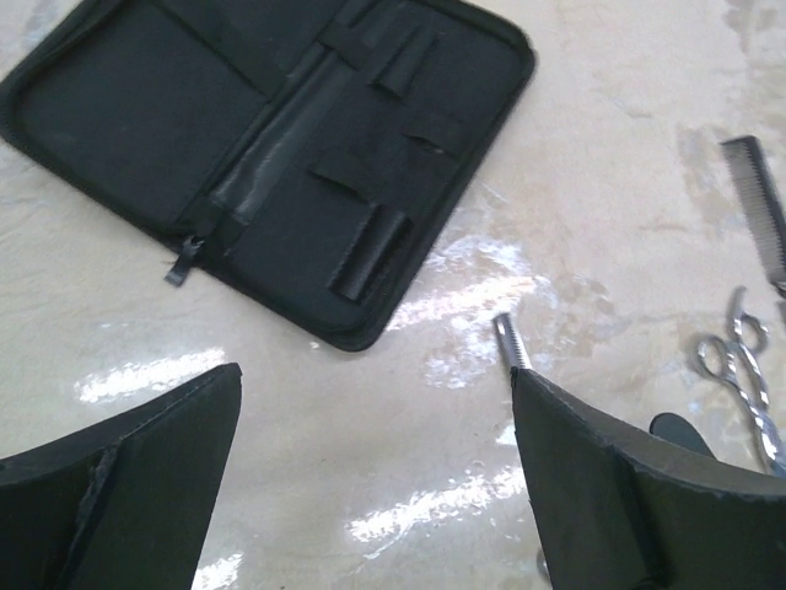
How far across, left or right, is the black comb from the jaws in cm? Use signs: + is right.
+25.1

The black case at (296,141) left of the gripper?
Yes

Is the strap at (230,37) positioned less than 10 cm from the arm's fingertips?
No

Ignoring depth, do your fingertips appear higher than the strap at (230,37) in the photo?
No

